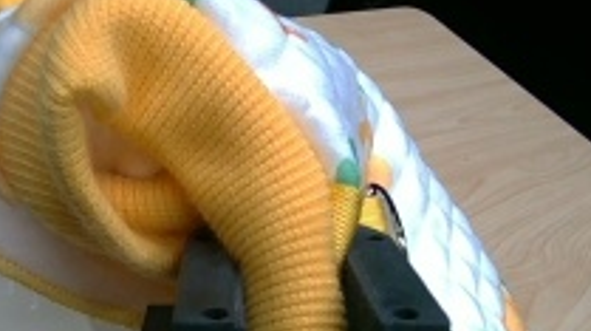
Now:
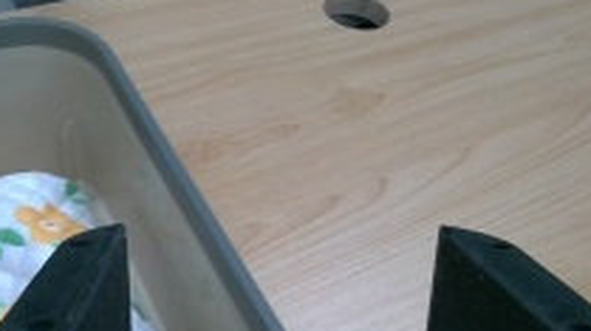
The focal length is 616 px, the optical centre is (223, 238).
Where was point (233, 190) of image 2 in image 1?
hidden
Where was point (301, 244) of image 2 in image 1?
hidden
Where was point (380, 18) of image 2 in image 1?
hidden
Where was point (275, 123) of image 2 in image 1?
hidden
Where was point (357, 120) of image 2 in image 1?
hidden
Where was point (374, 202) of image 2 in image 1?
hidden
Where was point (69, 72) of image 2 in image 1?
hidden
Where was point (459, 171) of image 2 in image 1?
hidden
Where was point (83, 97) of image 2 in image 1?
hidden
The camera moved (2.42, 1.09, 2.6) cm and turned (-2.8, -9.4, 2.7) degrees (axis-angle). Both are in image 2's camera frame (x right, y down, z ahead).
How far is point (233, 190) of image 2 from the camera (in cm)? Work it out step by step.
In image 1: hidden, so can't triangulate
Depth ≈ 32.9 cm
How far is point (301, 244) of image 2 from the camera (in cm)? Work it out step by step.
In image 1: hidden, so can't triangulate
Depth ≈ 31.0 cm
